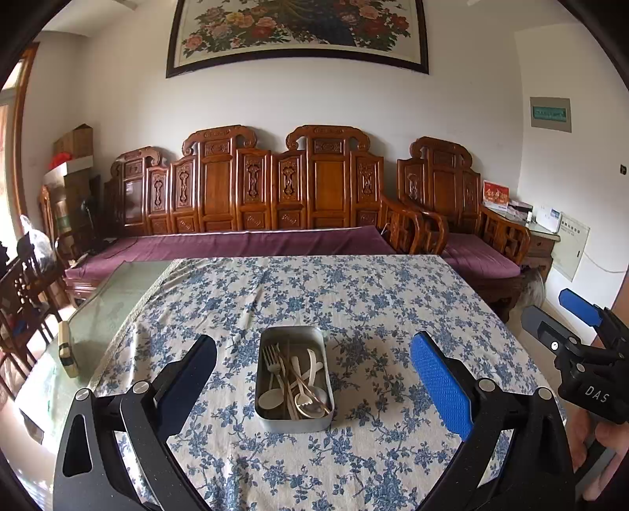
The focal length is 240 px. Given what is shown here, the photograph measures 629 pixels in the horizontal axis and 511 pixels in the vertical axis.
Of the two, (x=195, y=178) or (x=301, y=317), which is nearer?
(x=301, y=317)

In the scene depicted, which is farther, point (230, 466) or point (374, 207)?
point (374, 207)

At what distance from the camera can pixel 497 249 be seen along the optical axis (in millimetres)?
1280

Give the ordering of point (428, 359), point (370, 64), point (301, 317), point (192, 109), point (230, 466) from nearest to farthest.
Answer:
point (428, 359)
point (230, 466)
point (301, 317)
point (370, 64)
point (192, 109)

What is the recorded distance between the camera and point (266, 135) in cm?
135.3

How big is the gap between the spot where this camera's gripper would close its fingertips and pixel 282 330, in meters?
0.370

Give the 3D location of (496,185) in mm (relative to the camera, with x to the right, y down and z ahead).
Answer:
(1421, -643, 1412)

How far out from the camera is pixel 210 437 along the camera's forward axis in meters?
0.299

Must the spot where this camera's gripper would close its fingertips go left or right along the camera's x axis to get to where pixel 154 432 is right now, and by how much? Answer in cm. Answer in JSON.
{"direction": "left", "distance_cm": 4.7}

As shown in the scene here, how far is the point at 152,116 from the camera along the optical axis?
3.907 ft

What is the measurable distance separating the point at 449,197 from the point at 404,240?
715mm

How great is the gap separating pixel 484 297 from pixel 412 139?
43.39 inches

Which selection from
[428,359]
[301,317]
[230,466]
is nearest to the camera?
[428,359]

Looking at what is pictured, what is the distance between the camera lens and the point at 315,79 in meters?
1.197

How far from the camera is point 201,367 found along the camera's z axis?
95 mm

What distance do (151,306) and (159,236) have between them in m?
1.041

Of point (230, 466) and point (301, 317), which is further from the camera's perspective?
point (301, 317)

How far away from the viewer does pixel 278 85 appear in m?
1.206

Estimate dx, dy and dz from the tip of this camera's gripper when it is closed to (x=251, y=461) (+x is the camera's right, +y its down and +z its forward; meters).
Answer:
(-0.096, 0.262, 0.142)

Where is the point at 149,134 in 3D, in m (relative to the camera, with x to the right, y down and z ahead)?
(-1.186, -0.964, 1.249)

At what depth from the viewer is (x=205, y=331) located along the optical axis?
525mm

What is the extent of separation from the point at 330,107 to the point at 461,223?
1.203 metres

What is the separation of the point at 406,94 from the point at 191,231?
1.722 m

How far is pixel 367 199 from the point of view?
1459 mm

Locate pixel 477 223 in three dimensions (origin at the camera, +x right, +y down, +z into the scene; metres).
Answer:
(1.210, -0.332, 1.482)

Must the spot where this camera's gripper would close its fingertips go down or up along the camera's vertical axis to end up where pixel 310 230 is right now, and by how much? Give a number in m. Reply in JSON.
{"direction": "up", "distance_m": 0.259}

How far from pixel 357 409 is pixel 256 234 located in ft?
3.900
